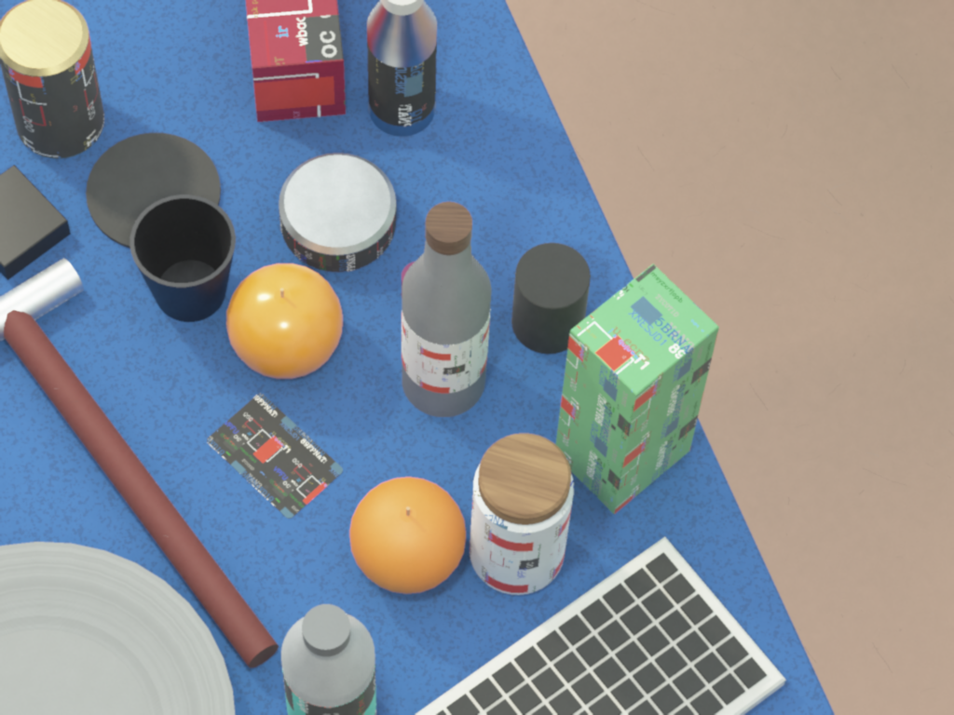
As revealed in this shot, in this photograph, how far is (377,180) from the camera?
6.351ft

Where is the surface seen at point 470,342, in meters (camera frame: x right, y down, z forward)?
(-0.005, -0.010, 1.795)

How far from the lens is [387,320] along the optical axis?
1925mm

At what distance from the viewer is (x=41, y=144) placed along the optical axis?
1957 millimetres

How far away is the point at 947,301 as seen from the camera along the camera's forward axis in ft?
9.202

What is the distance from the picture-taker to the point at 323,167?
194.0 centimetres

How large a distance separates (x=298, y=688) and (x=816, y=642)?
1.054 m

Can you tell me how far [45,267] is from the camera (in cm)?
193.6

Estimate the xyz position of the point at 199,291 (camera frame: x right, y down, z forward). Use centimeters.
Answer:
(-19.4, -4.6, 186.3)

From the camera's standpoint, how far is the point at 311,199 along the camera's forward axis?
1.927 metres

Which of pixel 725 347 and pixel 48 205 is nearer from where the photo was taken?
pixel 48 205

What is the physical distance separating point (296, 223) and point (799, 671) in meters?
0.480

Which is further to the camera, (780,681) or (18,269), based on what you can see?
(18,269)

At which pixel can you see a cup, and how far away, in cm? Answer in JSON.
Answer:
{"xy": [184, 255], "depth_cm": 193.2}

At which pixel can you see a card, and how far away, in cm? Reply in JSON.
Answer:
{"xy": [275, 455], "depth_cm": 187.4}

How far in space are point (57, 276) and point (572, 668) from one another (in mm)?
466

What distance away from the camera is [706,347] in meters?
1.724

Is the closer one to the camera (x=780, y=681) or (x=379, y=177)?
(x=780, y=681)

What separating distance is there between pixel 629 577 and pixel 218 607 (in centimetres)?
28.1
